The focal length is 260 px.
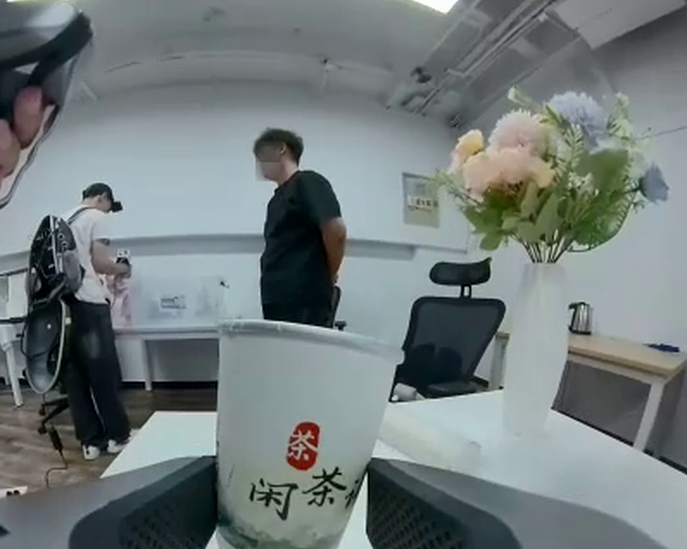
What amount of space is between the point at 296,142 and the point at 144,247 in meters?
1.764

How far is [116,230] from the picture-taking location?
1848mm

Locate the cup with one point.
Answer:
[297,448]

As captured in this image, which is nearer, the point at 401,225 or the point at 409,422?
the point at 409,422

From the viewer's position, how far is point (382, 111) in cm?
275.9

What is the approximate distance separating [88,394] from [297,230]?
1.486 metres

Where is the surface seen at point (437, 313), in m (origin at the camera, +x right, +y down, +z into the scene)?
(0.517, 0.199, 1.419)

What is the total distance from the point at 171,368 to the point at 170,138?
217.7 cm

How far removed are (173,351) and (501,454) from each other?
249.0 centimetres

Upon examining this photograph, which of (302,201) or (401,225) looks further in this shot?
(401,225)

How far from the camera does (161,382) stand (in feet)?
6.241

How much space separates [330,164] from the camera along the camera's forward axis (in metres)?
2.530

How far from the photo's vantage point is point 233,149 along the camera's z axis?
7.366ft

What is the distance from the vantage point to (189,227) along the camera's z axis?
6.821ft

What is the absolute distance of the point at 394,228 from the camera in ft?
8.893

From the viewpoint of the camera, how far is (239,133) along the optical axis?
7.442 ft

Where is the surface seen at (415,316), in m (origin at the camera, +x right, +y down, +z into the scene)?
(0.419, 0.236, 1.514)

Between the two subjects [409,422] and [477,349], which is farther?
[477,349]
